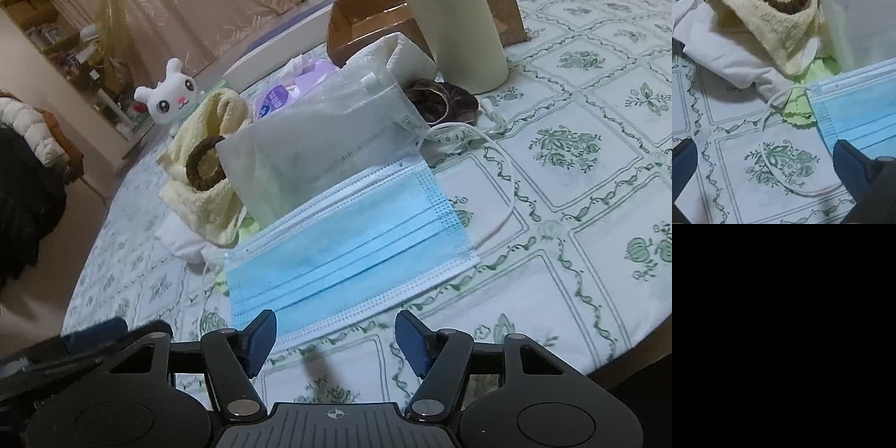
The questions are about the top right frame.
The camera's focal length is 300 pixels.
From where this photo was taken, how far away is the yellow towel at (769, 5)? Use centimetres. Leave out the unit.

23.1

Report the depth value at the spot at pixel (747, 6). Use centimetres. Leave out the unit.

22.5

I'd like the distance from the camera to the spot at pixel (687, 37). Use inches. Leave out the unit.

10.4

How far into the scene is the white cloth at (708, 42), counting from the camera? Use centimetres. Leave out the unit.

23.9

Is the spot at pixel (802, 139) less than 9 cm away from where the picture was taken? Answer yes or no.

No

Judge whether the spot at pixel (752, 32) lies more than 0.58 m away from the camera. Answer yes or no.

No

